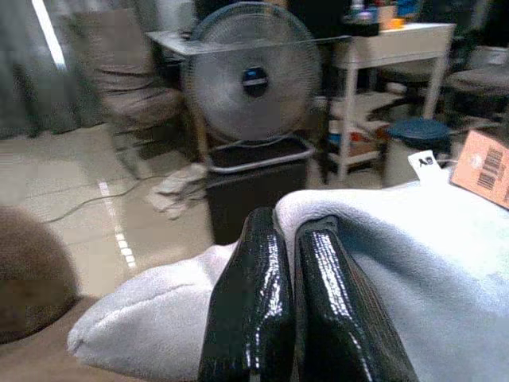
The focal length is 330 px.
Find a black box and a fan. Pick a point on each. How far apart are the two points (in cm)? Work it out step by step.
Black box: at (234, 194), depth ~ 108.4 cm
Fan: at (253, 85), depth ~ 100.4 cm
Difference in the image plane ~ 34.5 cm
Depth difference = 108.4 - 100.4 = 8.0 cm
Total distance = sqrt(difference in the image plane**2 + depth difference**2) = sqrt(34.5**2 + 8.0**2) = 35.4 cm
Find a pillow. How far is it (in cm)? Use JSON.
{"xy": [141, 332], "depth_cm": 9.2}
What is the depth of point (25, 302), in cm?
55.1
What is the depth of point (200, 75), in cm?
100.2
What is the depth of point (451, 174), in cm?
13.5
